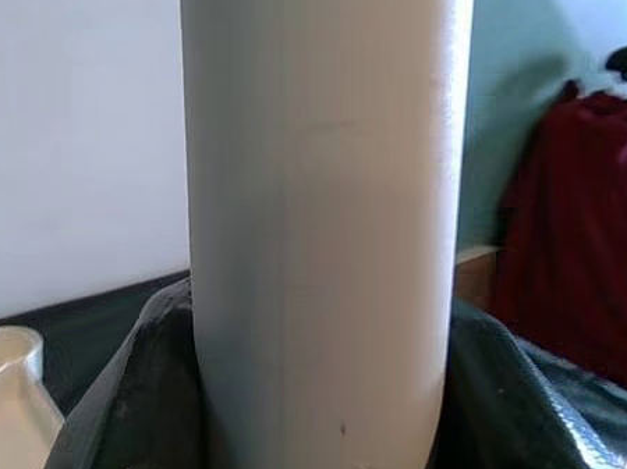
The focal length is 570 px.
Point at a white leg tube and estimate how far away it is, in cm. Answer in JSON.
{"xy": [326, 45], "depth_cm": 5.6}
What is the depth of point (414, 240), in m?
0.061
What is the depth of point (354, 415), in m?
0.062
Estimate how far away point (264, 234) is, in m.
0.061
